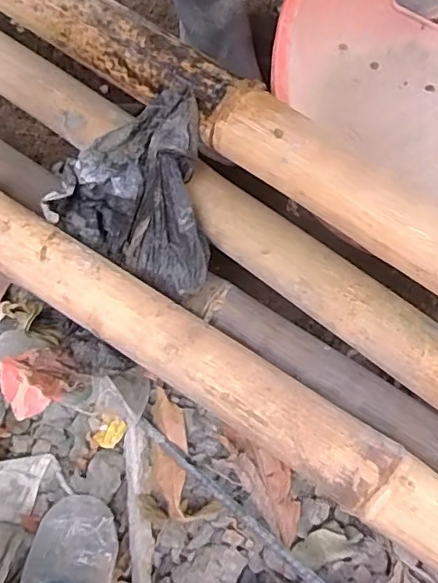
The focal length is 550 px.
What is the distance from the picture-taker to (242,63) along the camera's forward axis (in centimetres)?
65.1

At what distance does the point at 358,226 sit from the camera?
437 mm

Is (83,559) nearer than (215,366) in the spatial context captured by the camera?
No

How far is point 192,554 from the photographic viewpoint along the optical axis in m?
0.539

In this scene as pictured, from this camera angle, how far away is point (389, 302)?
479 millimetres

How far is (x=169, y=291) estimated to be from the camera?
52.7cm

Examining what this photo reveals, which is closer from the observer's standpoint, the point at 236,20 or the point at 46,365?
the point at 46,365

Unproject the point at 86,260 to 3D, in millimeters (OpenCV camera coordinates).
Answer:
(-120, -29, 505)

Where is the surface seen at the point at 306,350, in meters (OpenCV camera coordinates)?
(0.084, 0.056, 0.528)

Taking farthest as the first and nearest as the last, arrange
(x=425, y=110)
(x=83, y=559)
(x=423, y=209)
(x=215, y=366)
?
(x=425, y=110)
(x=83, y=559)
(x=215, y=366)
(x=423, y=209)

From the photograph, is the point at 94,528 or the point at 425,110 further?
the point at 425,110

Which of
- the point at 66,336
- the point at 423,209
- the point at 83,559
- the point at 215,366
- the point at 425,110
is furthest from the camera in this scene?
the point at 425,110

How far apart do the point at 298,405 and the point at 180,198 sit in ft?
0.686

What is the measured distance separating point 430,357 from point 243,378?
0.159 metres

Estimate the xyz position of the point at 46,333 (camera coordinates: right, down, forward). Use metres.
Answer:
(-0.180, 0.043, 0.583)

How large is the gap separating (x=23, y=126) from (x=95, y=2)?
10.66 inches

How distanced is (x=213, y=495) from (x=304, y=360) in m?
0.159

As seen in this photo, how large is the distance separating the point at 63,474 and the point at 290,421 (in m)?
0.258

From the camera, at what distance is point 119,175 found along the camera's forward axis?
0.492 m

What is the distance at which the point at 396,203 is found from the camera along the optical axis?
1.383 ft

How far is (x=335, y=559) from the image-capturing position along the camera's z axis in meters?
0.516

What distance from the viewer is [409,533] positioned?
16.80 inches

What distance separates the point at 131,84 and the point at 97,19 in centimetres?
6.6
